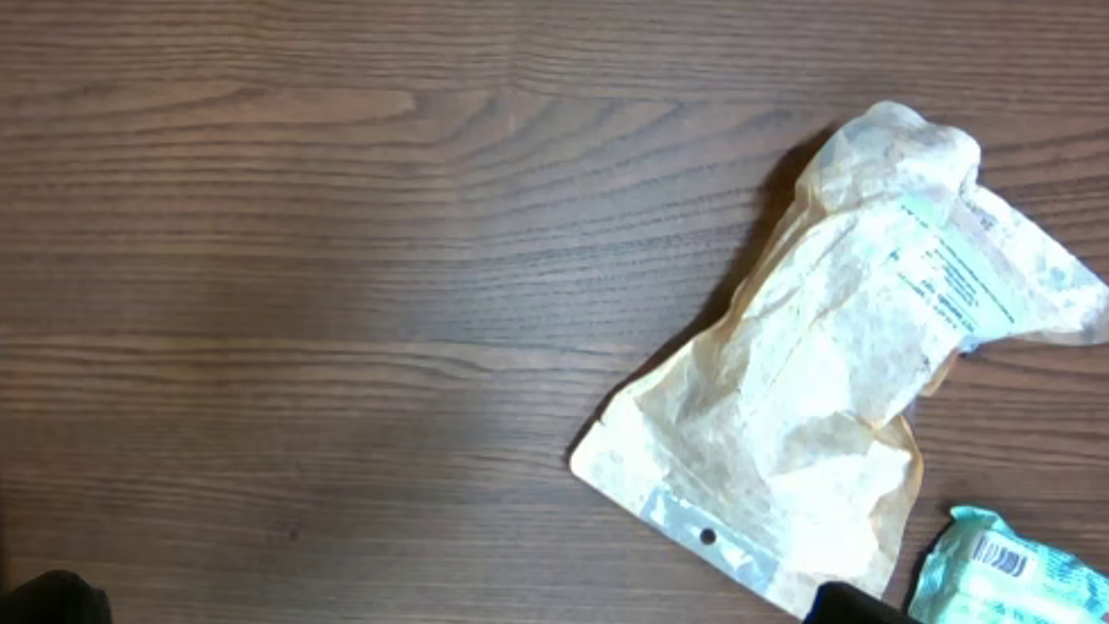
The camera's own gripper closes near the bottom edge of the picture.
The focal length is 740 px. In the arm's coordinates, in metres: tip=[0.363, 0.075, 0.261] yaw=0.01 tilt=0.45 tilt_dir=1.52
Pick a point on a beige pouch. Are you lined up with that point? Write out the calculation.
Beige pouch: pixel (748, 446)
Where the gripper would land: (429, 418)
Error right in the picture ≈ 0.145 m
Error up in the picture ≈ -0.008 m
Picture right, in the arm's axes = (cos(yaw), sin(yaw)) = (cos(0.01), sin(0.01)) = (1.000, 0.010)
Picture up, in the arm's axes = (-sin(yaw), cos(yaw)) = (-0.010, 1.000)
Move = error right × picture right + error up × picture up = 0.145 × (1.000, 0.010) + (-0.008) × (-0.010, 1.000) = (0.145, -0.007) m
Target = tip + move = (0.363, 0.075) + (0.145, -0.007) = (0.508, 0.068) m
Distance to move = √(0.145² + (-0.007)²) = 0.145 m
Lined up (within 0.02 m)? 0.145 ≥ 0.02, so no
